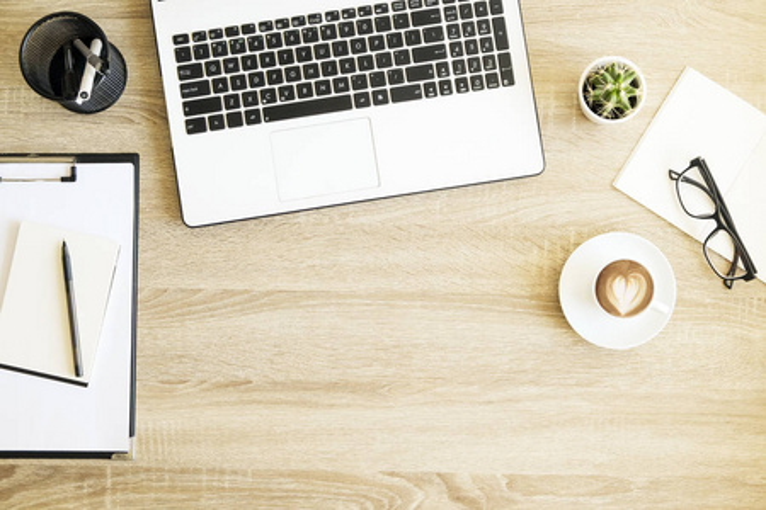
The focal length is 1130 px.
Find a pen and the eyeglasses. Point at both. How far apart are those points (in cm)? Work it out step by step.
Pen: at (72, 308), depth ~ 113.8 cm
Eyeglasses: at (717, 211), depth ~ 114.8 cm
Difference across the image ~ 66.0 cm
Depth difference = 114.8 - 113.8 = 1.0 cm
Straight-line distance = sqrt(difference across the image**2 + depth difference**2) = sqrt(66.0**2 + 1.0**2) = 66.0 cm
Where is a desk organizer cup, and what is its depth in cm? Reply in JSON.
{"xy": [53, 62], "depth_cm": 113.3}
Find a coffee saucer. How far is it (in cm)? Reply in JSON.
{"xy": [589, 306], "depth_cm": 114.8}
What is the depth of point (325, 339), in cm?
116.3
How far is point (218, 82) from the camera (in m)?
1.134
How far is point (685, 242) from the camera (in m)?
1.161
